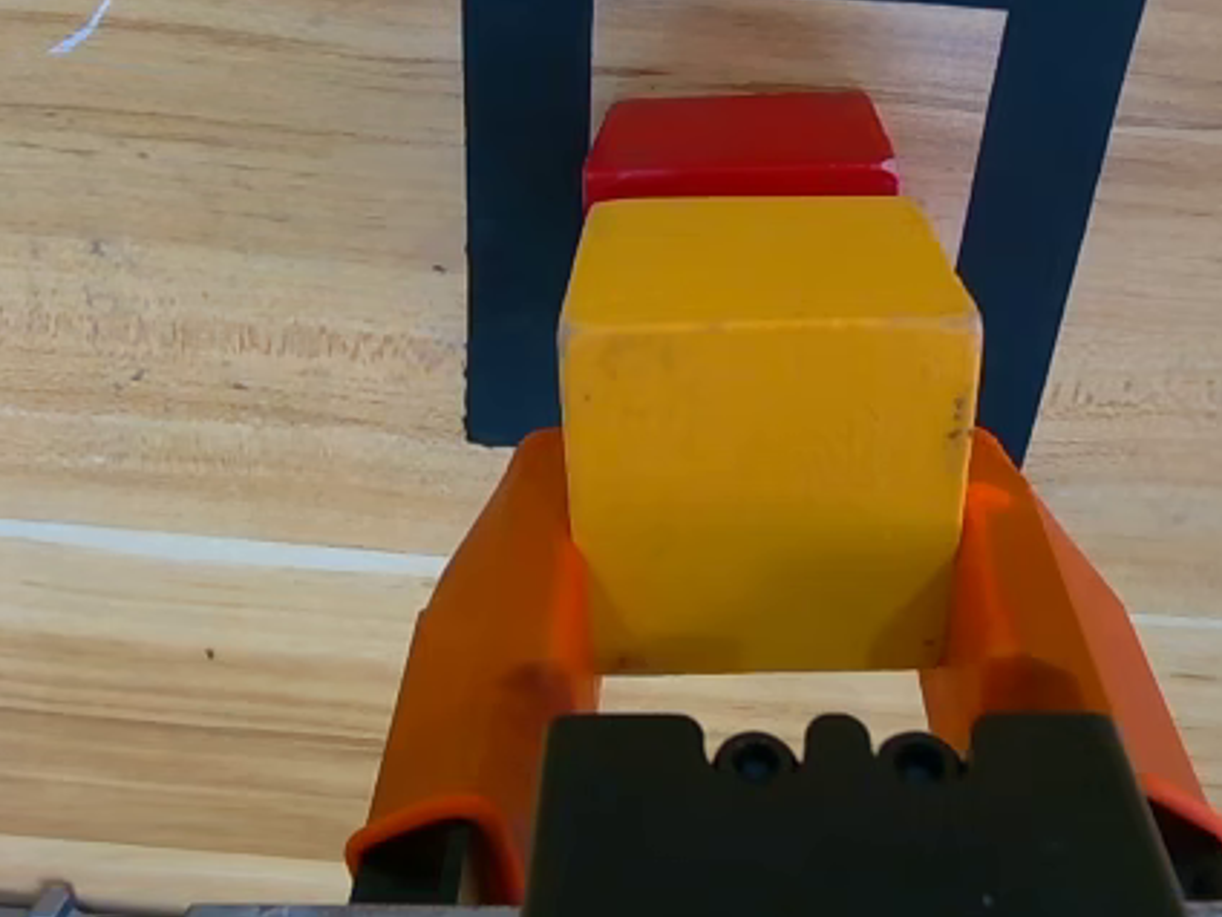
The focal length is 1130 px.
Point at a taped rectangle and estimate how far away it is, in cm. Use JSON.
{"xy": [525, 125], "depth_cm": 17.9}
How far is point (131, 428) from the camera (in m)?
0.208
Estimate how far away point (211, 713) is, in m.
0.242
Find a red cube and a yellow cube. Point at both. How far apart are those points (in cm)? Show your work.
Red cube: pixel (739, 145), depth ≈ 14.9 cm
Yellow cube: pixel (768, 428), depth ≈ 10.8 cm
Difference across the image ≈ 3.6 cm
Depth difference = 14.9 - 10.8 = 4.1 cm
Distance = √(difference across the image² + depth difference²) = √(3.6² + 4.1²) = 5.5 cm
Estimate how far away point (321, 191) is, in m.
0.185
